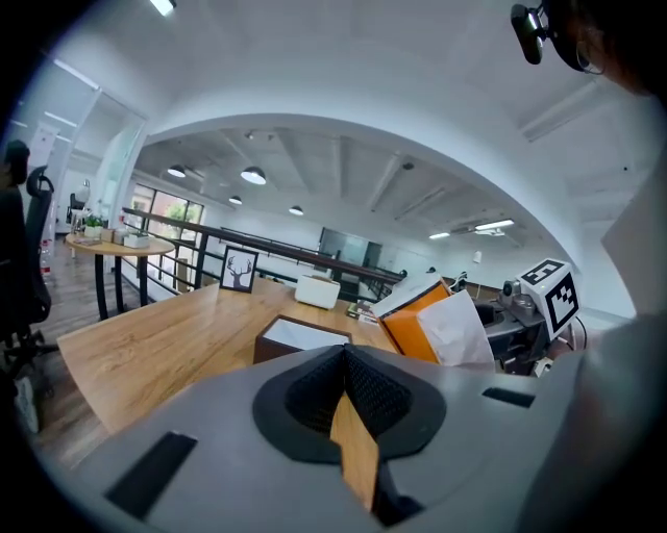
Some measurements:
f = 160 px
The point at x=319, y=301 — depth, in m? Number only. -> 0.764
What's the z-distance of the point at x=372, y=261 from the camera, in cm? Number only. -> 555.8
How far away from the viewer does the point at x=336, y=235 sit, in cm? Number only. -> 556.7
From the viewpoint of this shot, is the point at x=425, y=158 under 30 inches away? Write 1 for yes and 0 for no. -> 0
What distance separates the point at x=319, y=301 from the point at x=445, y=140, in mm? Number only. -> 1761
